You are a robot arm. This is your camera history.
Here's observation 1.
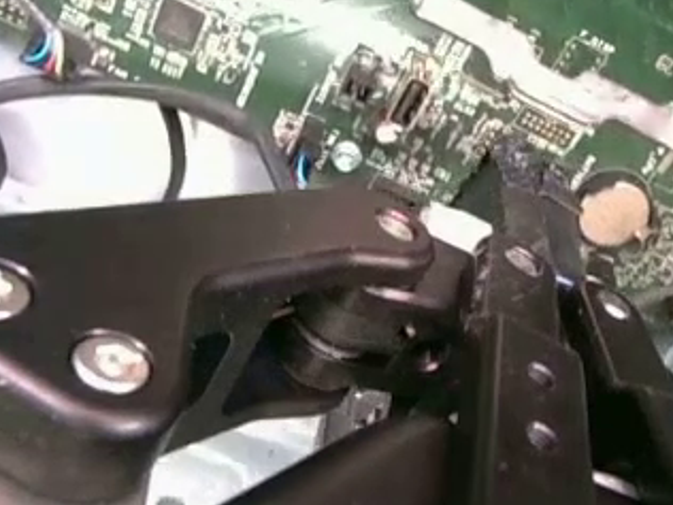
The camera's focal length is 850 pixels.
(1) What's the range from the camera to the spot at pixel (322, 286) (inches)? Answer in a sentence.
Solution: The distance from the camera to the spot at pixel (322, 286) is 4.1 inches.
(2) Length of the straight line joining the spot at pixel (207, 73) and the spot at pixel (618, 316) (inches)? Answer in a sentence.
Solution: The spot at pixel (207, 73) and the spot at pixel (618, 316) are 5.3 inches apart.
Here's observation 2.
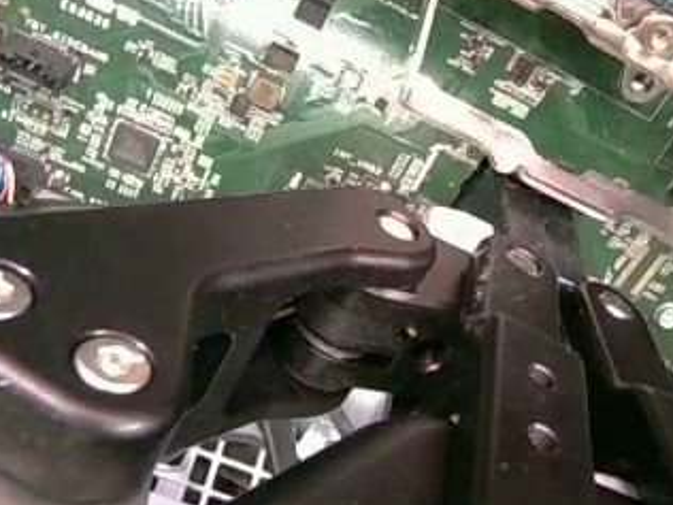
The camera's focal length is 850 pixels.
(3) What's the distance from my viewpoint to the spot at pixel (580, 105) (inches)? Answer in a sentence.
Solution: The estimated depth of the spot at pixel (580, 105) from the camera is 7.7 inches.
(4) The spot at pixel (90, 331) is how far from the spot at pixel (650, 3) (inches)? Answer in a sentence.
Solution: The 3D distance between the spot at pixel (650, 3) and the spot at pixel (90, 331) comes to 5.9 inches.
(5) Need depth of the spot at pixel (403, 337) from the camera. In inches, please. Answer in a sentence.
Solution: Along the camera's viewing axis, the spot at pixel (403, 337) is 4.5 inches out.
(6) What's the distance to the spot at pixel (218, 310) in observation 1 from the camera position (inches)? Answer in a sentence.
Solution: The spot at pixel (218, 310) in observation 1 appears at a camera distance of 3.6 inches.
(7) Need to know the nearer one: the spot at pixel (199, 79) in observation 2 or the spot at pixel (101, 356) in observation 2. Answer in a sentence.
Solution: Between the spot at pixel (199, 79) in observation 2 and the spot at pixel (101, 356) in observation 2, the one closer to the camera is the spot at pixel (101, 356) in observation 2.
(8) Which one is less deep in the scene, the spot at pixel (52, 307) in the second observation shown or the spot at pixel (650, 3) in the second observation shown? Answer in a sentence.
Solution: Depth-wise, of the spot at pixel (52, 307) in the second observation shown and the spot at pixel (650, 3) in the second observation shown, the nearer is the spot at pixel (52, 307) in the second observation shown.
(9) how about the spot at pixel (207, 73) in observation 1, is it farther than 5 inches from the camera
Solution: yes
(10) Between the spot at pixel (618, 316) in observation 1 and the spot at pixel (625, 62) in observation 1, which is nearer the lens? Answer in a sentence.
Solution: Of the spot at pixel (625, 62) in observation 1 and the spot at pixel (618, 316) in observation 1, the one in front from the camera's view is the spot at pixel (618, 316) in observation 1.
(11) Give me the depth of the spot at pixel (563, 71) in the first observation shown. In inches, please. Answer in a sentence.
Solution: The spot at pixel (563, 71) in the first observation shown appears at a camera distance of 8.2 inches.
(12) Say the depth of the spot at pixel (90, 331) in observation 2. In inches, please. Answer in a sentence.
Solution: The distance from the camera to the spot at pixel (90, 331) in observation 2 comes out to 2.9 inches.
